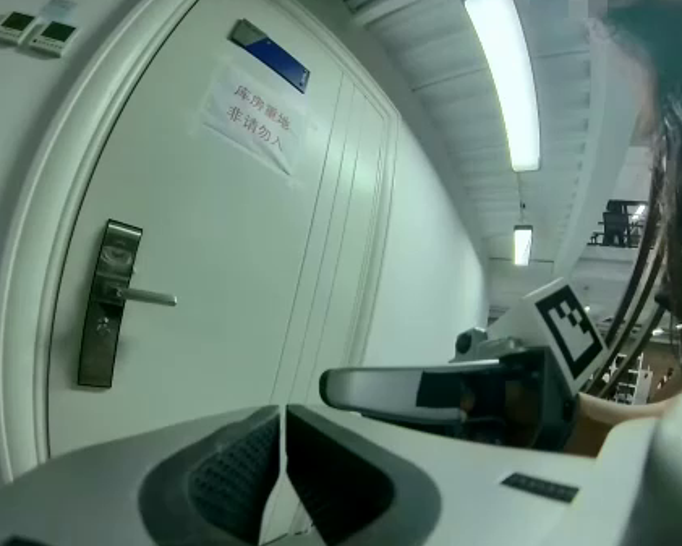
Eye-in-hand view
The lock plate at (109,305) and the paper notice at (250,114): distance in centimetres? Just the number. Answer: 58.5
Can you tell if the point at (204,260) is closer to the camera than the lock plate at (109,305)? Return a boolean. Answer: false
What is the depth value of the paper notice at (250,114) in centimetres? Just the number. Answer: 56.8
How far away does the point at (196,315) sit from the point where this was shot in centimetres? Just the number. Answer: 47.4
Would you say the point at (70,389) is behind the point at (289,67), depth-wise, from the camera's view? Return a boolean. Answer: false
Could you estimate how far the point at (73,253) is from the camera in centimetres? Just the number. Answer: 27.3
Which is nearer to the camera, would you say: the point at (383,324) or the point at (238,295)? Answer: point at (238,295)
I want to know how far the point at (196,315) is from the point at (70,389). Answer in centimetres. Just the number. Answer: 31.1
